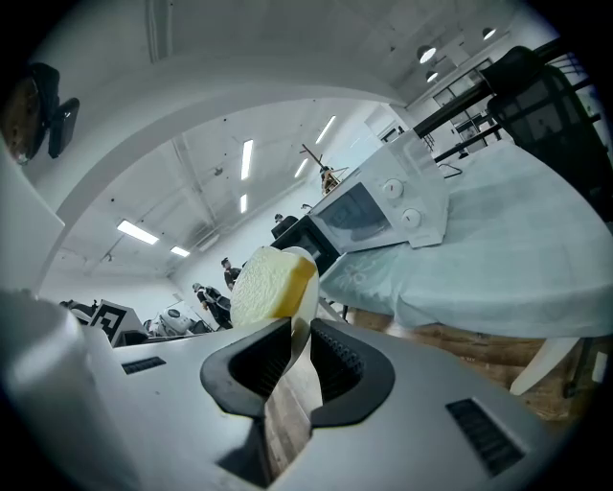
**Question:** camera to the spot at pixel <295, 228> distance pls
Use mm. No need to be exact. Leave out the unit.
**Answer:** 588

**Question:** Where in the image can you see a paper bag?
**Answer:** not found

